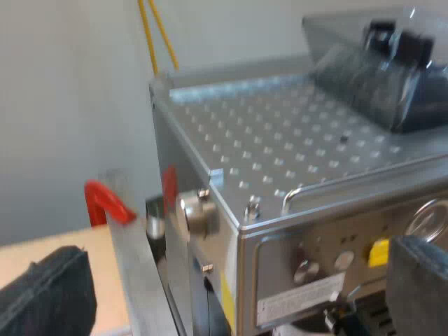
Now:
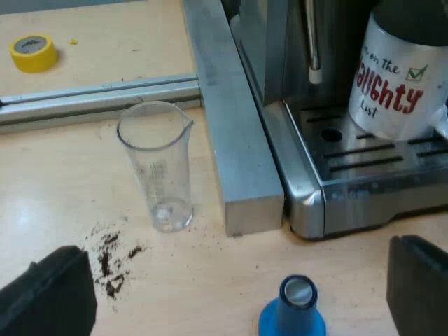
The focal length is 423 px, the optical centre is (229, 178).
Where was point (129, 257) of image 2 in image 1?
out of view
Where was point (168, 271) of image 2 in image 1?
out of view
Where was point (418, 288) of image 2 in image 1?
on the gripper
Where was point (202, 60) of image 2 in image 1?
[135, 317]
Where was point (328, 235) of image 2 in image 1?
out of view
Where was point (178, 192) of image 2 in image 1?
out of view
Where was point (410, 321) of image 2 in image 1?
on the gripper
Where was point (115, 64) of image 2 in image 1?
hidden
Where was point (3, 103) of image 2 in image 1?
out of view
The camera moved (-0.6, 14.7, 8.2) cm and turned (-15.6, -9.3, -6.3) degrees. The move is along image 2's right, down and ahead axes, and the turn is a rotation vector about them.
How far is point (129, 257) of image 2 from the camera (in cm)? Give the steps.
Match in image 1: out of view, so can't triangulate
Depth by eye ≈ 37.3 cm
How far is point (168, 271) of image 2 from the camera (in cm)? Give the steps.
Match in image 1: out of view, so can't triangulate
Depth by eye ≈ 36.3 cm
